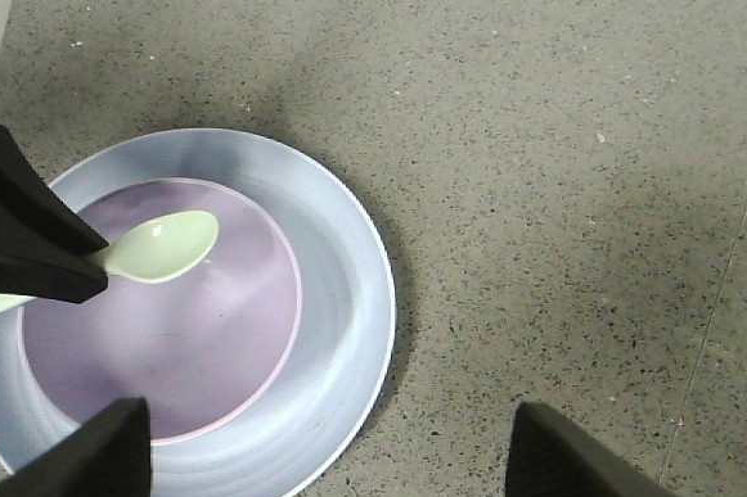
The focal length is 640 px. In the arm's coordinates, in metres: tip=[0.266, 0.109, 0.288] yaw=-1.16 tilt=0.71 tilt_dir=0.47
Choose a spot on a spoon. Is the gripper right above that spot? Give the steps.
Spoon: at (169, 244)
Going straight down, the gripper lands at: (348, 489)
Error right in the image ≈ -0.077 m
Error up in the image ≈ 0.099 m
Image right, in the arm's axes = (cos(yaw), sin(yaw)) = (cos(-1.16), sin(-1.16)) = (0.399, -0.917)
Image up, in the arm's axes = (-sin(yaw), cos(yaw)) = (0.917, 0.399)
Move = error right × image right + error up × image up = -0.077 × (0.399, -0.917) + 0.099 × (0.917, 0.399) = (0.060, 0.110) m
New position = tip + move = (0.266, 0.109) + (0.060, 0.110) = (0.326, 0.219) m
Length of the move = √(0.060² + 0.110²) = 0.125 m
Lined up (within 0.02 m)? 0.125 ≥ 0.02, so no
